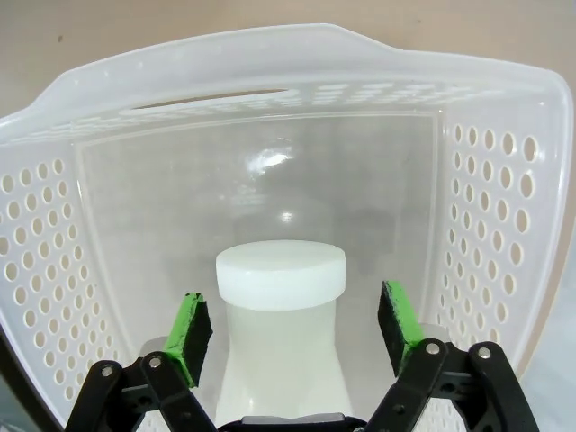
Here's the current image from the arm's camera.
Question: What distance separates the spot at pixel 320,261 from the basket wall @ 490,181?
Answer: 0.076 m

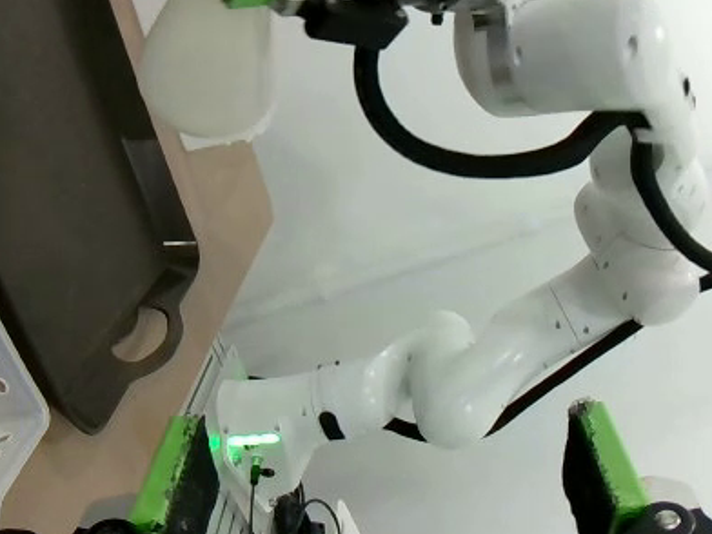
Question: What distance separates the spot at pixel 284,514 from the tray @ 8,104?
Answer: 0.680 m

